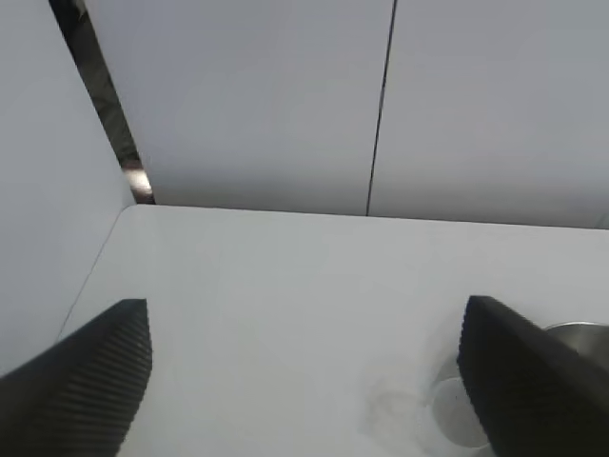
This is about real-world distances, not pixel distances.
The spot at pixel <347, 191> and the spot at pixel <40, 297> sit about 466 millimetres from each other.
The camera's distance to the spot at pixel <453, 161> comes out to 759 millimetres.
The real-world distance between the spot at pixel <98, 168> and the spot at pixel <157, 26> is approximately 228 millimetres.
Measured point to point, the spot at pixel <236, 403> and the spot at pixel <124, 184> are 410 millimetres apart.
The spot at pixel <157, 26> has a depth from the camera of 608 millimetres.
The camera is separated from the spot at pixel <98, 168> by 712 millimetres.
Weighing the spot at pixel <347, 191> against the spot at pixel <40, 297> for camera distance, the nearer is the spot at pixel <40, 297>.
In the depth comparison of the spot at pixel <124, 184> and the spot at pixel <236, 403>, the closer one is the spot at pixel <236, 403>.
